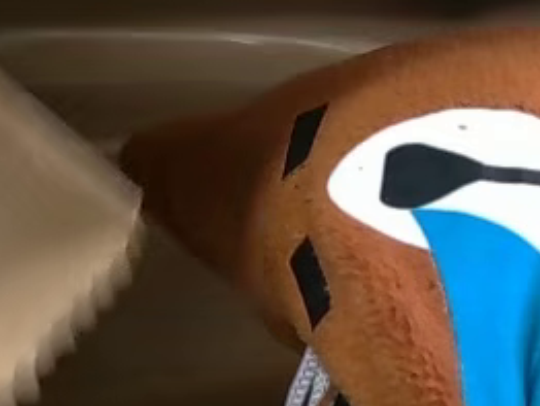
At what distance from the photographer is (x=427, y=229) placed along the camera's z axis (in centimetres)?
7.2

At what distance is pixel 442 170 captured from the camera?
0.078m

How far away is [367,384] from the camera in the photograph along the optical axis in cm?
6.5

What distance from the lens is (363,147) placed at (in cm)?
8.2

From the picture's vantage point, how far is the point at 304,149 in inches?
3.50

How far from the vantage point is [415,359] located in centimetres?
6.3

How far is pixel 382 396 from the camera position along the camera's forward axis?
0.209 ft

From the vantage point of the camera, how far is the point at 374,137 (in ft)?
0.272

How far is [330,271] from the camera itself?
0.239 ft
